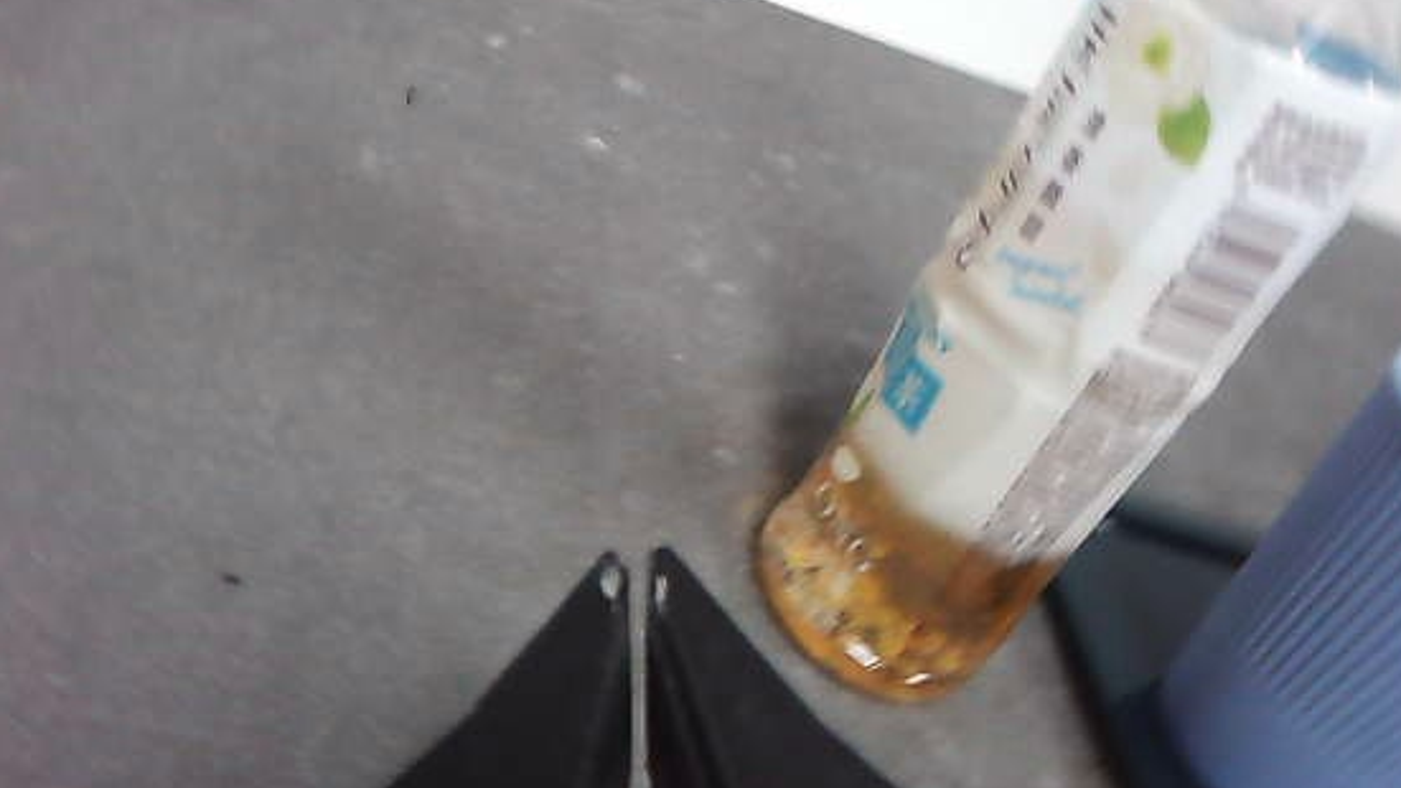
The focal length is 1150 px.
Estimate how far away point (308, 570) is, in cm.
26.5
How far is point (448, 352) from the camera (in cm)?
34.4
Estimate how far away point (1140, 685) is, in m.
0.332
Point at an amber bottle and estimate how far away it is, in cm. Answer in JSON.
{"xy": [1076, 273], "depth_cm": 23.2}
